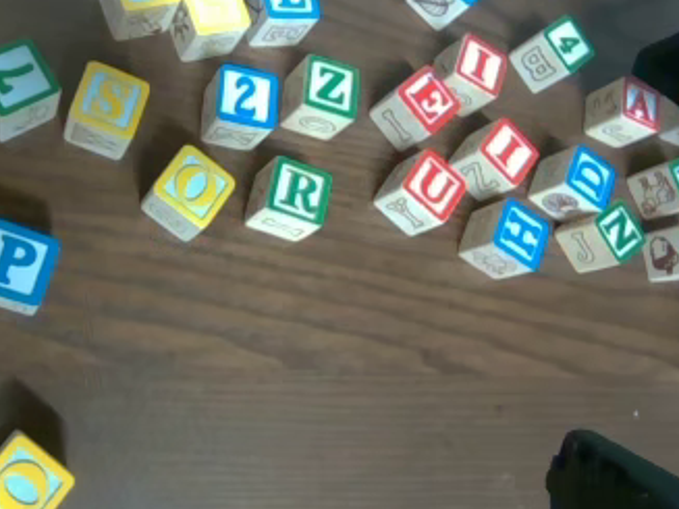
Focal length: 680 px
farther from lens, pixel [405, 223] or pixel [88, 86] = pixel [405, 223]
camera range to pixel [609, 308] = 44.2 cm
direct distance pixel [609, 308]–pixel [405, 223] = 15.1 cm
